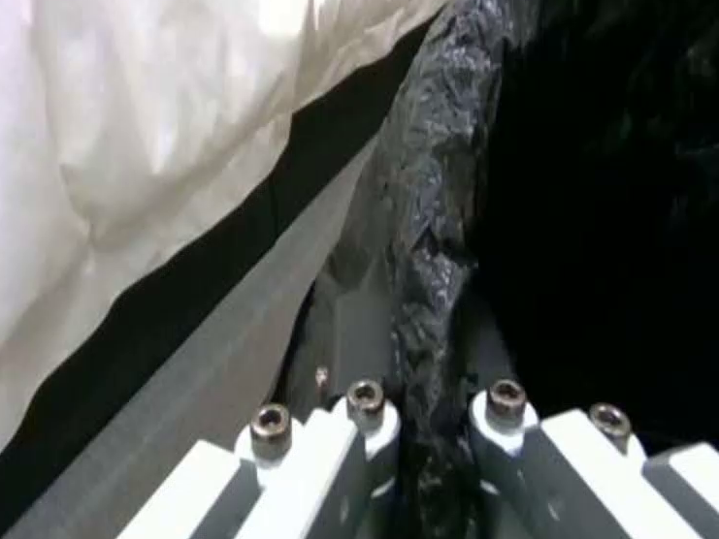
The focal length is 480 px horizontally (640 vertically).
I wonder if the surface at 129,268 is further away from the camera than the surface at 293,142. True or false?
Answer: false
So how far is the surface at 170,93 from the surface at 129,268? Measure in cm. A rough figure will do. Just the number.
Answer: 10
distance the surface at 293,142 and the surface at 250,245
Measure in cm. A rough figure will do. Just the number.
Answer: 11
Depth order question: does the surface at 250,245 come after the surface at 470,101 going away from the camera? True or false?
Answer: true
